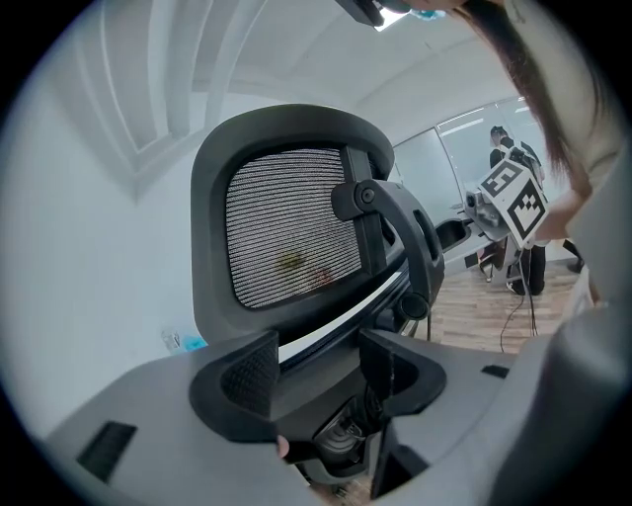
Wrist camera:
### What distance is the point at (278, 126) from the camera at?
Somewhere near 8.4 centimetres.

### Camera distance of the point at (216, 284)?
8.7 centimetres.

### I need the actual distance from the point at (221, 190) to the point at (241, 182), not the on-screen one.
Close to 1.6 centimetres.

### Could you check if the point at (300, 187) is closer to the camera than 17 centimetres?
yes

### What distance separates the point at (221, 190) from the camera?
Somewhere near 9.3 centimetres.

